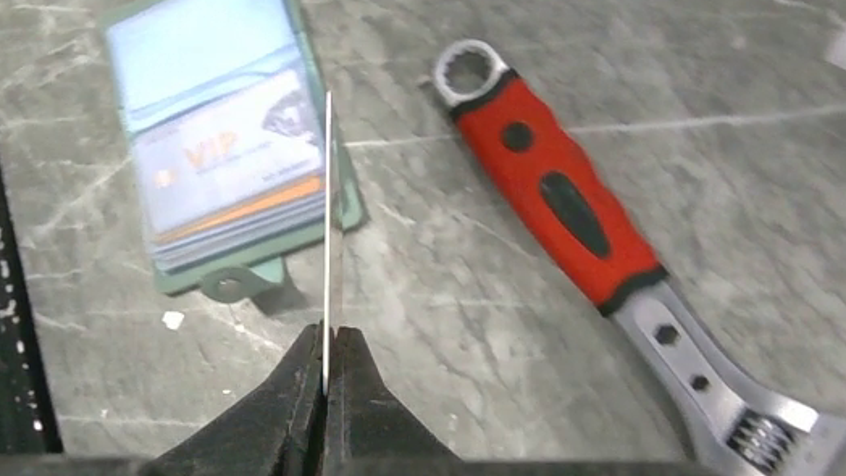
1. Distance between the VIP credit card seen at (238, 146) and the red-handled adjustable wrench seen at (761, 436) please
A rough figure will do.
0.24 meters
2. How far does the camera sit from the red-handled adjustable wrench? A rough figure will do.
0.25 meters
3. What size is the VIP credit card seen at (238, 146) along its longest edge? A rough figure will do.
0.09 meters
